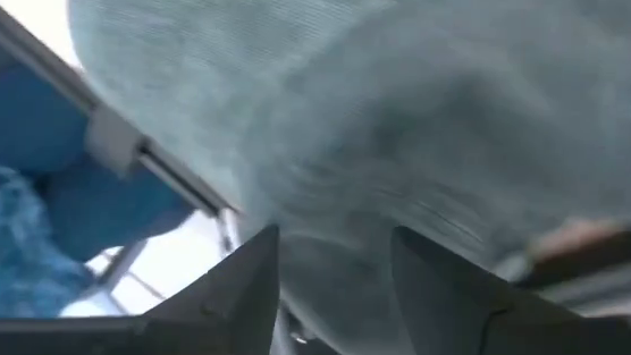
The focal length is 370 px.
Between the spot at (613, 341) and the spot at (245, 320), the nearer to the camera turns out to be the spot at (613, 341).
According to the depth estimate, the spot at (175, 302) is 6.1 cm from the camera.
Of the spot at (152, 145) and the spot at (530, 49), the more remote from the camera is the spot at (152, 145).
